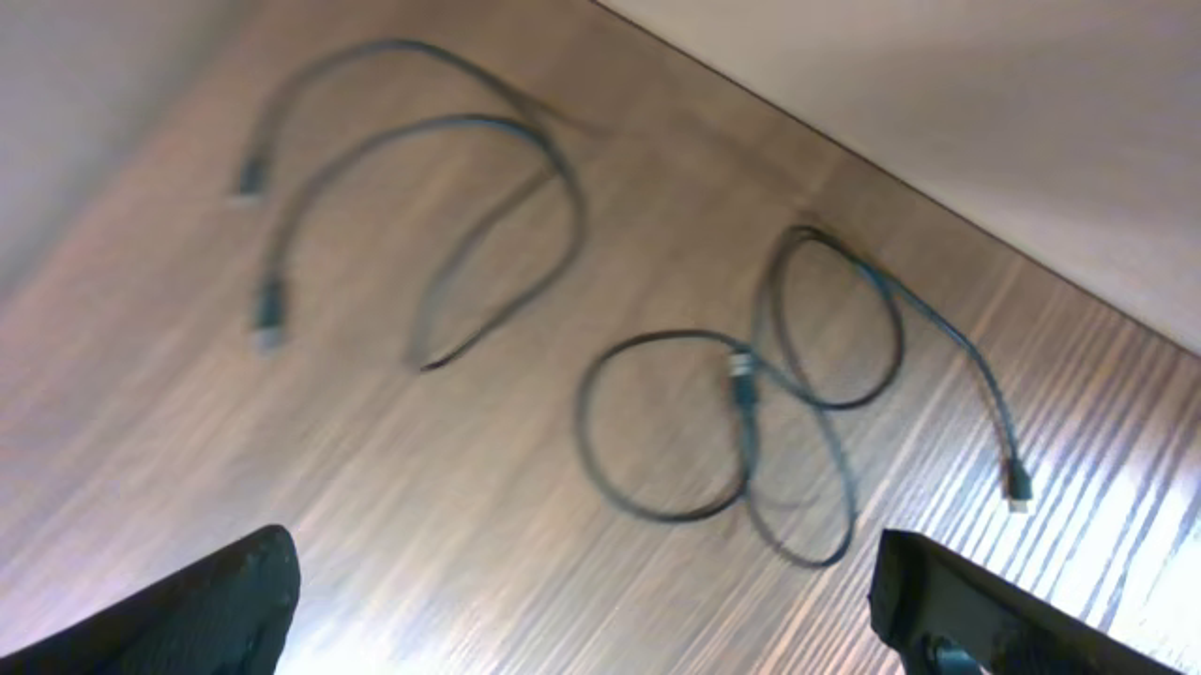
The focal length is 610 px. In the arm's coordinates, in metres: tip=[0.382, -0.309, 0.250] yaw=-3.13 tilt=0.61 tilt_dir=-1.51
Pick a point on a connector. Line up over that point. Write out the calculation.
Connector: pixel (1019, 490)
Going straight down, the gripper lands at: (610, 478)
Error right in the image ≈ 0.229 m
Error up in the image ≈ -0.006 m
Image right, in the arm's axes = (cos(yaw), sin(yaw)) = (cos(-3.13), sin(-3.13)) = (-1.000, -0.012)
Image up, in the arm's axes = (-sin(yaw), cos(yaw)) = (0.012, -1.000)
Move = error right × image right + error up × image up = 0.229 × (-1.000, -0.012) + (-0.006) × (0.012, -1.000) = (-0.229, 0.003) m
New position = tip + move = (0.382, -0.309) + (-0.229, 0.003) = (0.153, -0.306) m
Length of the move = √((-0.229)² + 0.003²) = 0.229 m
Lined up before moving (within 0.02 m)? 0.229 ≥ 0.02, so no
